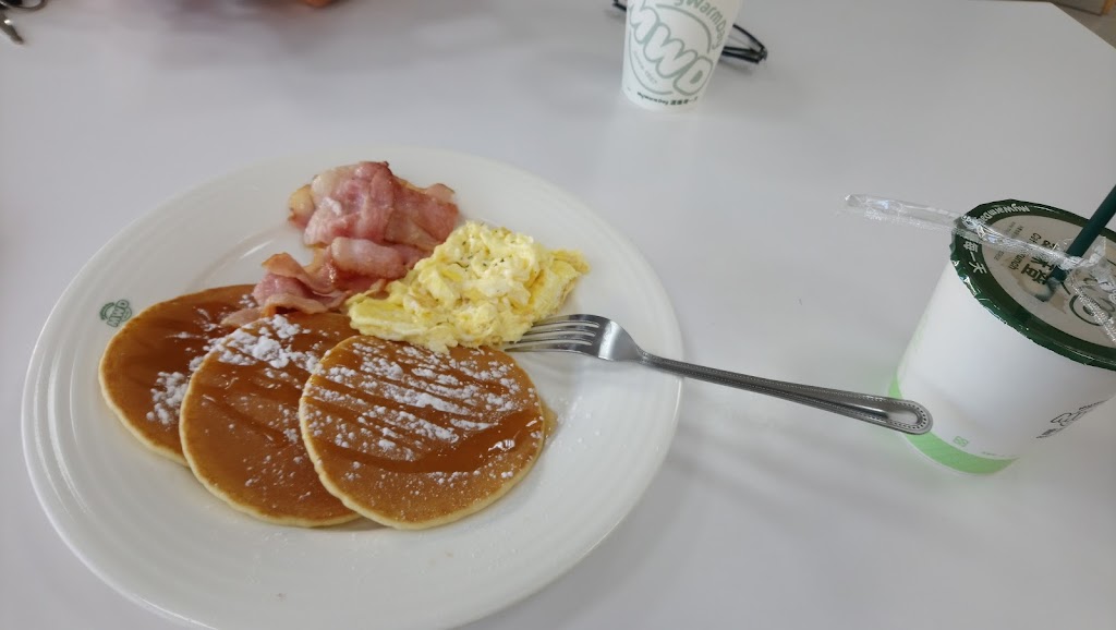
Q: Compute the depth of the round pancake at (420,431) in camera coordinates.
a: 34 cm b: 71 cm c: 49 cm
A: a
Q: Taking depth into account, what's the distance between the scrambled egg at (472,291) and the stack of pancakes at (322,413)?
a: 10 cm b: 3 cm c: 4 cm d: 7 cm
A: a
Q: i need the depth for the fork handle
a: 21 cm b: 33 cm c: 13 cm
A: b
